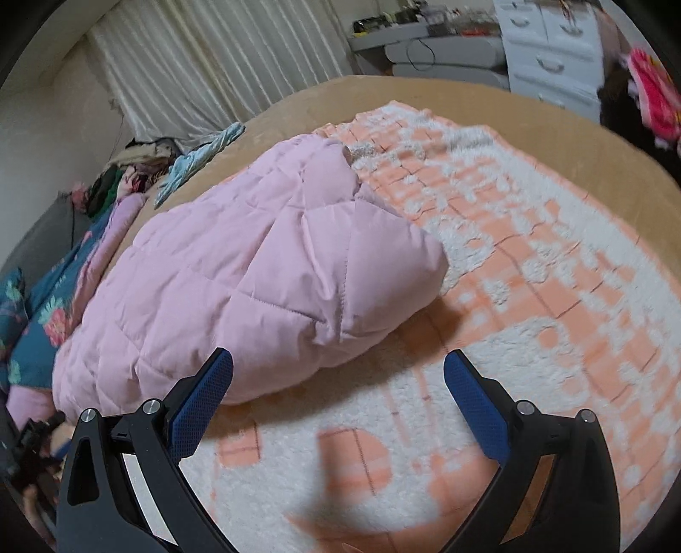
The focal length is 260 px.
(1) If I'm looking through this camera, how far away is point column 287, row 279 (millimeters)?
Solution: 138 mm.
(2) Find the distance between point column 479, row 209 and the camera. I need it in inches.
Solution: 8.5 in.
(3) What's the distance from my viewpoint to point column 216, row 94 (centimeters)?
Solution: 182.0 cm.
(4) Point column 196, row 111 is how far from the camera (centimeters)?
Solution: 185.6 cm.
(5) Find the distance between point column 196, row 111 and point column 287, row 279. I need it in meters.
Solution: 2.719 m.
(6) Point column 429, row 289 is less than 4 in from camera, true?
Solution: Nope.
